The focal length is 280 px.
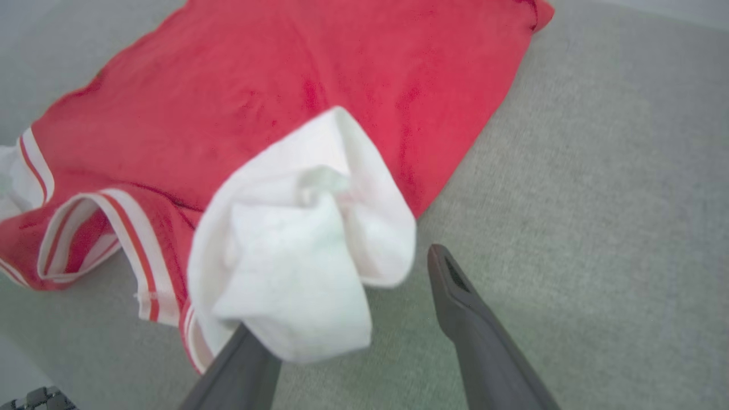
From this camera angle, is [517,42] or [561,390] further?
[517,42]

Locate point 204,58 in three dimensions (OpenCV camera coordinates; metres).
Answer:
(-0.135, -0.124, 0.237)

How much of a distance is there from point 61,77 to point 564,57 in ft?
1.536

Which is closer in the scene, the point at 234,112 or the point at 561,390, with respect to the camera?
the point at 561,390

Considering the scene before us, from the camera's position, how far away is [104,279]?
0.633 ft

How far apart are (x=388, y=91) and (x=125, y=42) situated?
11.38 inches

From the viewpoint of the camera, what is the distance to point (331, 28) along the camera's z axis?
230mm

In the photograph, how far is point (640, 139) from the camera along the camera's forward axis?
0.174 metres

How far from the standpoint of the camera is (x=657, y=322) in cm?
13.6

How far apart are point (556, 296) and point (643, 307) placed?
0.143 feet

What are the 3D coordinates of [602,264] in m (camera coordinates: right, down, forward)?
(0.128, 0.032, 0.149)

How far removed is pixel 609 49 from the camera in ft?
0.687

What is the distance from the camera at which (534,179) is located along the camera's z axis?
0.557 feet

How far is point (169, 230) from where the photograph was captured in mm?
158

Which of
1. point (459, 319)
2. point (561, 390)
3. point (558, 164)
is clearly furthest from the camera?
point (558, 164)

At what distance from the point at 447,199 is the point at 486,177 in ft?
0.091

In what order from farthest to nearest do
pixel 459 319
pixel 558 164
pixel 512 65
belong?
pixel 512 65 > pixel 558 164 > pixel 459 319

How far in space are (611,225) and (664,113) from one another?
99 mm

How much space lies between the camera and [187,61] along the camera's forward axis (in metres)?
0.239

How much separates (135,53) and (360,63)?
0.703 ft

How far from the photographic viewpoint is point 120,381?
170 mm

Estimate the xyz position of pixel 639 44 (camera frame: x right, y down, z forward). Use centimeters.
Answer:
(21.6, -12.5, 21.1)
